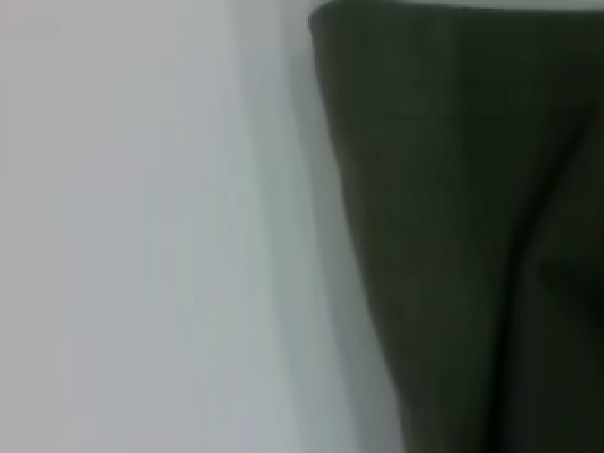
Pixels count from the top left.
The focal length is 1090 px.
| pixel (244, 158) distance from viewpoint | 175 mm |
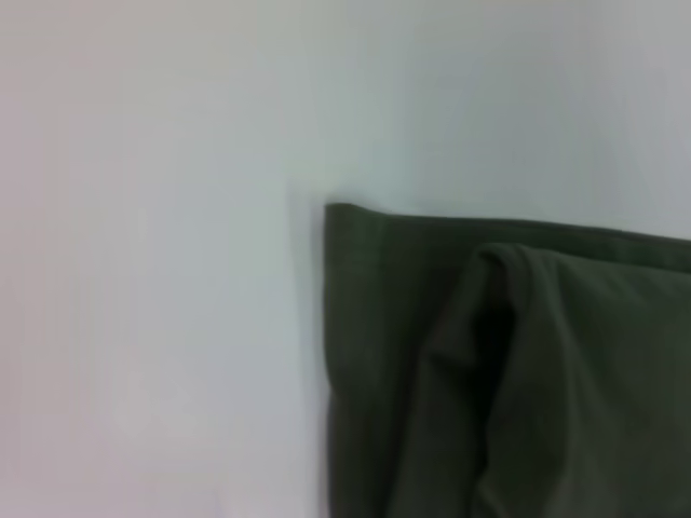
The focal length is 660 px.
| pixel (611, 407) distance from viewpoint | 260 mm |
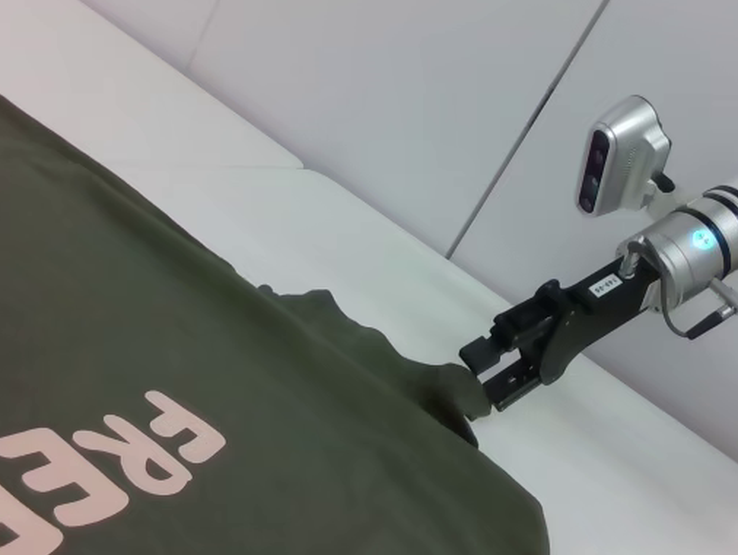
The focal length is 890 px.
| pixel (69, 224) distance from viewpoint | 535 mm |
